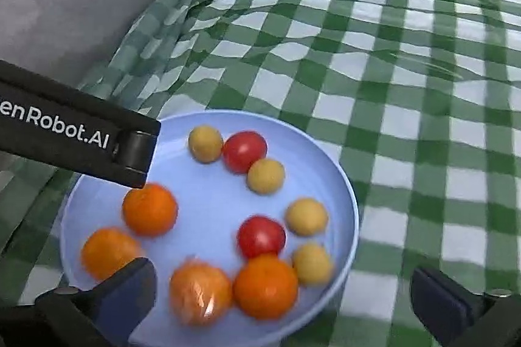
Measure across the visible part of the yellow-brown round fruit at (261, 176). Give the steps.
True size ≈ 2.6 cm
Edge pixels: (247, 176), (284, 176)
Size in the image = 284 − 247 = 37 px
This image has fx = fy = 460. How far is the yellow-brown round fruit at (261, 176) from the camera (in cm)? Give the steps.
Distance = focal length × true size ÷ size in the image = 460 × 2.6 ÷ 37 = 32.3 cm
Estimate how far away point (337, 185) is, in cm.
30.6
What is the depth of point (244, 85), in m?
0.387
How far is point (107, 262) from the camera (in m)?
0.253
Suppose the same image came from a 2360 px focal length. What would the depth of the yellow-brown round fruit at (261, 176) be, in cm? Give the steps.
Distance = focal length × true size ÷ size in the image = 2360 × 2.6 ÷ 37 = 165.8 cm
